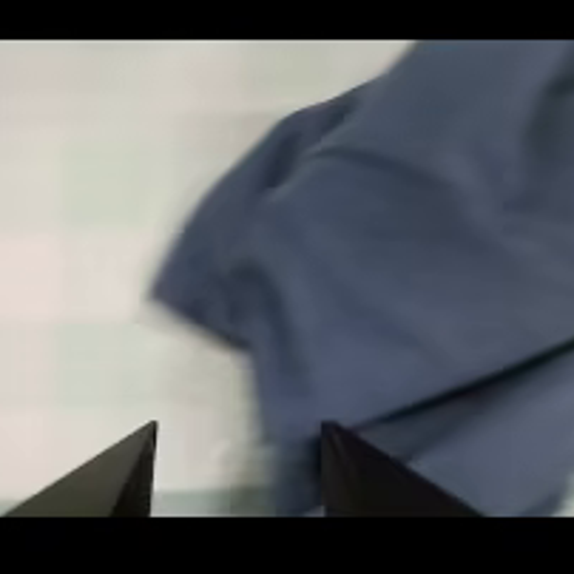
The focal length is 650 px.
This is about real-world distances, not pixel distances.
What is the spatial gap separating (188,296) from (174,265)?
17 millimetres

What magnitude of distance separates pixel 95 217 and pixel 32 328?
0.062m

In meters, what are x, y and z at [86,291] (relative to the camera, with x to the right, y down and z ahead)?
(-0.097, 0.002, 0.310)

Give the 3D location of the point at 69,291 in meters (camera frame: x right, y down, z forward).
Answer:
(-0.105, 0.002, 0.309)

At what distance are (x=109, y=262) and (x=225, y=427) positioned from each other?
9.9cm

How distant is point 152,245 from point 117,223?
20mm

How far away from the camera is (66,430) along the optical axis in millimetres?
308

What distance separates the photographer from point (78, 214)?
31.1 cm

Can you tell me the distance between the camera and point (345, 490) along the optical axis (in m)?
0.168

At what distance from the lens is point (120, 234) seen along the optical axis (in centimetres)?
31.3

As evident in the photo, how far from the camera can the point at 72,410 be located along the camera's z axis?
30.7 cm

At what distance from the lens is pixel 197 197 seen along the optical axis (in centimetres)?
31.9

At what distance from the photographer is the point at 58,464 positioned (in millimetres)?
308

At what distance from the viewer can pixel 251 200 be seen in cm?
31.4

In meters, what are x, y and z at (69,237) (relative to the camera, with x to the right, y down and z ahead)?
(-0.105, -0.024, 0.310)

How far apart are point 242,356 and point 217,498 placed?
72 mm

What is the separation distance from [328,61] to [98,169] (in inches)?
4.86

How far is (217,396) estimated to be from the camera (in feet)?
1.043
